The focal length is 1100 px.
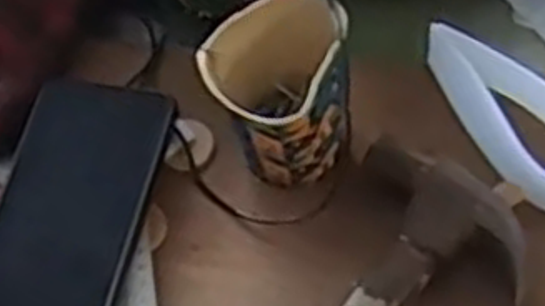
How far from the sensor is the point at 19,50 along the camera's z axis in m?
0.683

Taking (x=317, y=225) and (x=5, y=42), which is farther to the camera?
(x=5, y=42)

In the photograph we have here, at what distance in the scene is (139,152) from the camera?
0.616m

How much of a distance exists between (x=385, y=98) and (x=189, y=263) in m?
0.153

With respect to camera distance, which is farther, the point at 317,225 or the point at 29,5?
the point at 29,5

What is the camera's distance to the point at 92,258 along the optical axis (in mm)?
585

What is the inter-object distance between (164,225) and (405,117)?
0.152 m

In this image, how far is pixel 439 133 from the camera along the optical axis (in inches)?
24.70

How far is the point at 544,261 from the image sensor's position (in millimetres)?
589

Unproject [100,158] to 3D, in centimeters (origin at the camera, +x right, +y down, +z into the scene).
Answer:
(-9.4, 0.3, 61.5)

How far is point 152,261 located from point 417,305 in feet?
0.478

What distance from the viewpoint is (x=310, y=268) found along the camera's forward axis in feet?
1.973

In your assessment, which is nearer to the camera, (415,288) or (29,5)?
(415,288)

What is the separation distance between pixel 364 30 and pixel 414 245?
175 mm

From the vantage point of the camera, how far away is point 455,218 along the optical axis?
22.68 inches

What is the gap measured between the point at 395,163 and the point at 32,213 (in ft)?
0.651

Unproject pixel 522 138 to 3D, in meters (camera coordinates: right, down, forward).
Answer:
(0.135, -0.008, 0.589)

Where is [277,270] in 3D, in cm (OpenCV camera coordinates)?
(0.3, 6.5, 60.5)

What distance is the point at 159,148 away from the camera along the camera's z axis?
620 millimetres

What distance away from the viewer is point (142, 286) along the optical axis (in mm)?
595

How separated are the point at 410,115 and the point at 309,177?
0.074m
